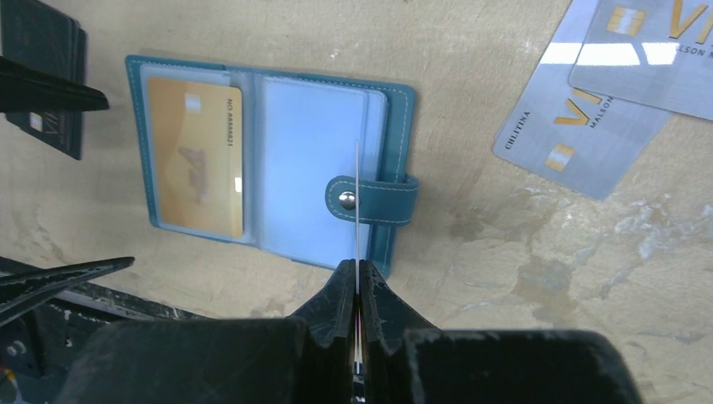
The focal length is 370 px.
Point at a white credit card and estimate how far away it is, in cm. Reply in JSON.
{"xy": [575, 134], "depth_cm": 15.6}
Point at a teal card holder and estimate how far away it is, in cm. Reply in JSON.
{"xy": [310, 113], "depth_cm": 17.7}
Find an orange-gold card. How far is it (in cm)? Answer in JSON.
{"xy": [194, 108], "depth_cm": 19.3}
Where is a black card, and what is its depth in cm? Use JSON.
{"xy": [43, 35], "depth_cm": 21.8}
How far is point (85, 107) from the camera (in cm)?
19.4
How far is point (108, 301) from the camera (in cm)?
28.7
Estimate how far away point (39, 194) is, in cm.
26.8
